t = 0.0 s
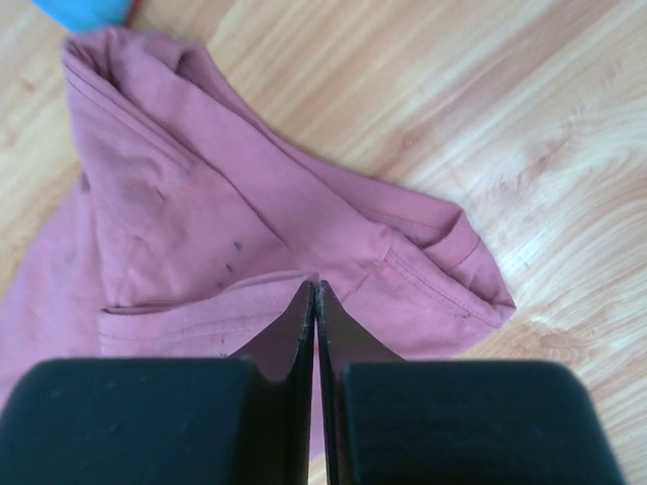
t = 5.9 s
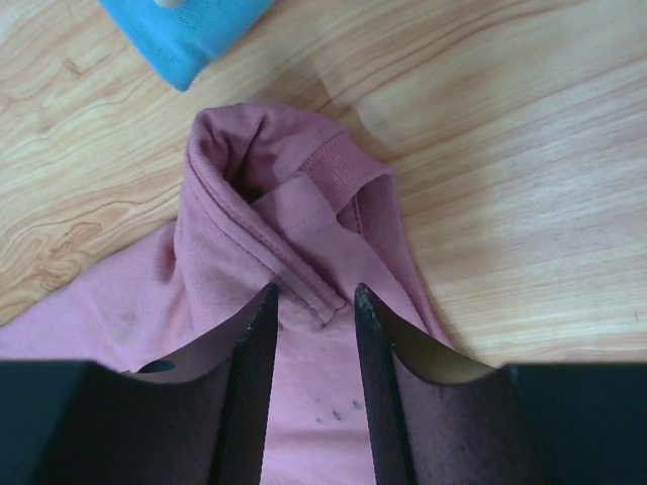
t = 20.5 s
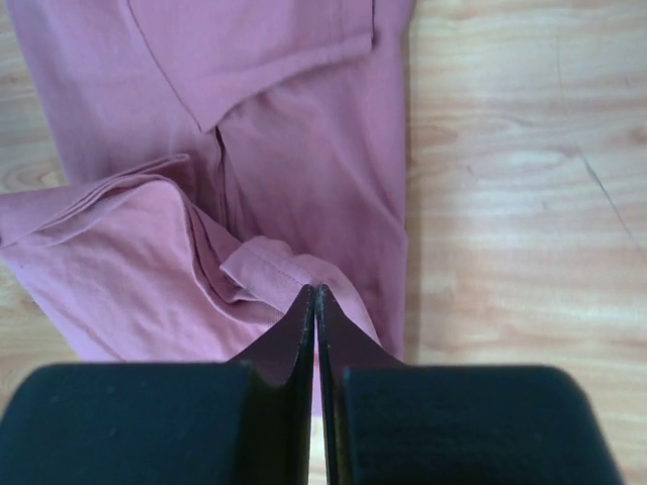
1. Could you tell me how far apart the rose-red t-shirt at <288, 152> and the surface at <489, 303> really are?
approx 0.142 m
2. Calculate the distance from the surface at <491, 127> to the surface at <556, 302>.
The distance is about 0.102 m.
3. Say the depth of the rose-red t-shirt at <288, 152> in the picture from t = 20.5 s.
Its depth is about 0.214 m.
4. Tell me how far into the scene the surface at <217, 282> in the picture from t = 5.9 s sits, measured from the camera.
0.145 m from the camera.
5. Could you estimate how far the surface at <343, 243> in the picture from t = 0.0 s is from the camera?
0.229 m from the camera.
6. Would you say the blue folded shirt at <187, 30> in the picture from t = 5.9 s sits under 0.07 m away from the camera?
No
